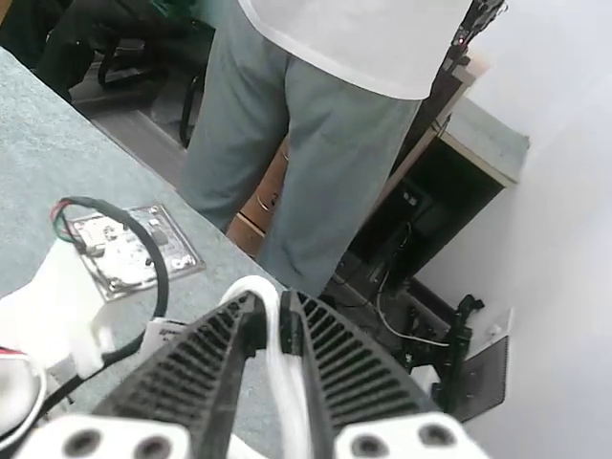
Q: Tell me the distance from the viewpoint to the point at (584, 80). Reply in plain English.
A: The distance between the lens and the point at (584, 80) is 52.7 in.
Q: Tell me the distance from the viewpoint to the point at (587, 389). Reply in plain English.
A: The distance between the lens and the point at (587, 389) is 32.8 in.
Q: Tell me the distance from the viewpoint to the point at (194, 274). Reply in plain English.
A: The distance between the lens and the point at (194, 274) is 20.6 in.
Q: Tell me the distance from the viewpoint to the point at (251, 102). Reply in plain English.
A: The distance between the lens and the point at (251, 102) is 28.5 in.
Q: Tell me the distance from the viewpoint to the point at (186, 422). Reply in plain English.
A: The distance between the lens and the point at (186, 422) is 3.2 in.
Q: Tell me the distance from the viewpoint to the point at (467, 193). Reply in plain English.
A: The distance between the lens and the point at (467, 193) is 54.9 in.
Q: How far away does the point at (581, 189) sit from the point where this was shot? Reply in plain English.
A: The picture puts the point at (581, 189) at a depth of 50.3 in.
